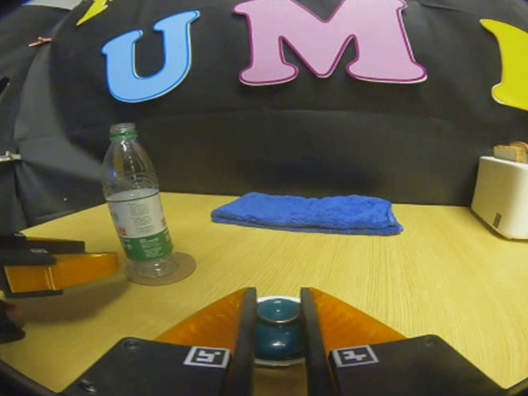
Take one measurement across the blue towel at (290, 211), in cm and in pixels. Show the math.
True size ≈ 35.2 cm
Opposite edges: (215, 209), (393, 216)
Size in pixels = √((393 − 215)² + (216 − 209)²) = 178 px
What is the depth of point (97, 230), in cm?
44.5
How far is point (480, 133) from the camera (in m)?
0.42
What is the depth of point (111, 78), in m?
0.56
